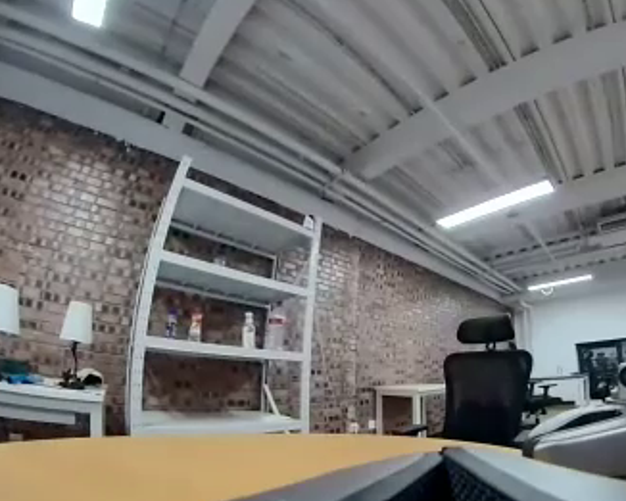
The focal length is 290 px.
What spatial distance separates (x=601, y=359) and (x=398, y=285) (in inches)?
151.23

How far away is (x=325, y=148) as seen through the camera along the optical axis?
2.875 m

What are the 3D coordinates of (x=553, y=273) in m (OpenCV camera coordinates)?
(3.921, 0.251, 3.681)

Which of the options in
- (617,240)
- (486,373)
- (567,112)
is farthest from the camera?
(617,240)

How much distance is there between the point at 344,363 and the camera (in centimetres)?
269.9

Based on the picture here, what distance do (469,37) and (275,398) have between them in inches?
115.26

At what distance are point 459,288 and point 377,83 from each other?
3338 mm

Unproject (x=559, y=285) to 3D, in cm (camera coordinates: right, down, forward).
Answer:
(409.1, 45.7, 367.2)

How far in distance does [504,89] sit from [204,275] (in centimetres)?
220.6

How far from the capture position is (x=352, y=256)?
3106 mm

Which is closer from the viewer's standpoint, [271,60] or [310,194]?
[271,60]

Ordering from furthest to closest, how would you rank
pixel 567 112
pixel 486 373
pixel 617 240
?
pixel 617 240
pixel 567 112
pixel 486 373

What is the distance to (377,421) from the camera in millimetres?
2671

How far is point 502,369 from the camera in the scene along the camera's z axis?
43.90 inches

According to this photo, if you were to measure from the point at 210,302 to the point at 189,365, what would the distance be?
0.463 meters

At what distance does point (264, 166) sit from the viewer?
2772 millimetres

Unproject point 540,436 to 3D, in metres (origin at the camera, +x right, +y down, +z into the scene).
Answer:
(0.128, 0.113, 0.113)

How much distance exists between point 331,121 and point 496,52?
4.645 ft

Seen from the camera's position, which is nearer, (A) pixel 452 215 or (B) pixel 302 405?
(B) pixel 302 405

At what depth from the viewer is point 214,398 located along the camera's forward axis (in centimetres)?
197.4

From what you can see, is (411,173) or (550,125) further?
(411,173)

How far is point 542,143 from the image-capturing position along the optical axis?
6.732 feet

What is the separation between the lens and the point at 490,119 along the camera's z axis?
2030 millimetres
